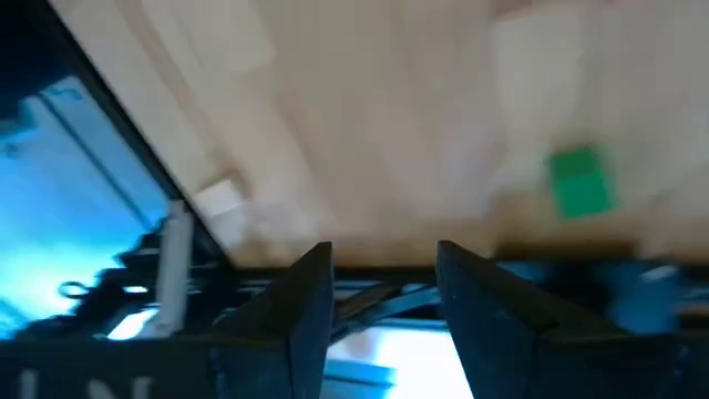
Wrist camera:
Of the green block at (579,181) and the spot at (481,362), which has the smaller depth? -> The spot at (481,362) is in front.
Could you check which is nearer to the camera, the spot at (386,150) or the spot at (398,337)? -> The spot at (386,150), by the look of it.
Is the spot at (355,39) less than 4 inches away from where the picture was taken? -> No
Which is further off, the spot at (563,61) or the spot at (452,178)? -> The spot at (452,178) is more distant.
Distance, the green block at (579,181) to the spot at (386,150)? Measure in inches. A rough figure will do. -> Best guess: 5 inches.
